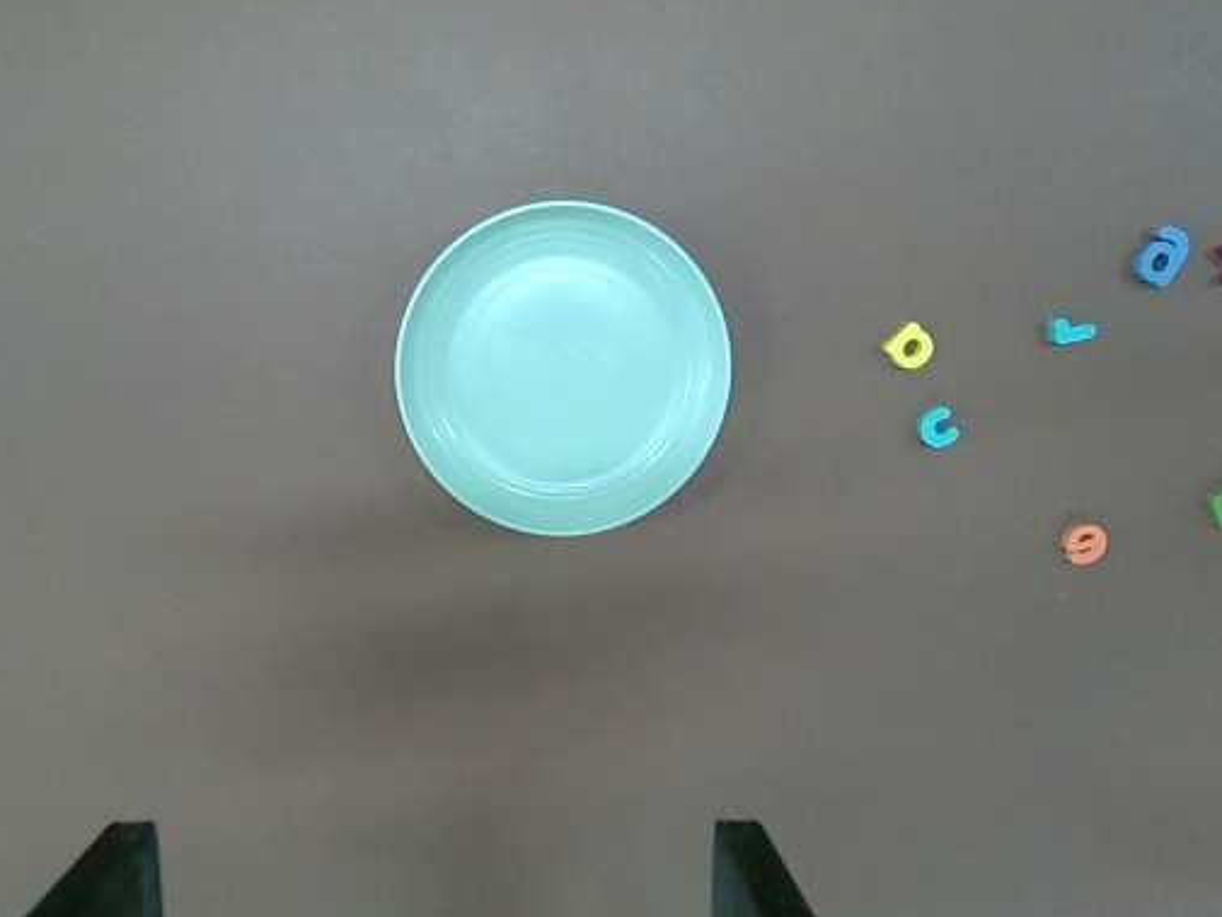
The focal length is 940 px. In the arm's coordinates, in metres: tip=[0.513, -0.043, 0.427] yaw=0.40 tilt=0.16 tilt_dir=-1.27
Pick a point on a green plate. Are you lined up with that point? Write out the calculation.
Green plate: pixel (560, 368)
Spot straight below the gripper: (492, 415)
Error right in the picture ≈ 0.041 m
Error up in the picture ≈ 0.028 m
Picture right, in the arm's axes = (cos(yaw), sin(yaw)) = (cos(0.40), sin(0.40)) = (0.921, 0.389)
Picture up, in the arm's axes = (-sin(yaw), cos(yaw)) = (-0.389, 0.921)
Move = error right × picture right + error up × picture up = 0.041 × (0.921, 0.389) + 0.028 × (-0.389, 0.921) = (0.027, 0.042) m
New position = tip + move = (0.513, -0.043) + (0.027, 0.042) = (0.540, -0.001) m
Distance to move = √(0.027² + 0.042²) = 0.050 m
Lined up (within 0.02 m)? 0.050 ≥ 0.02, so no
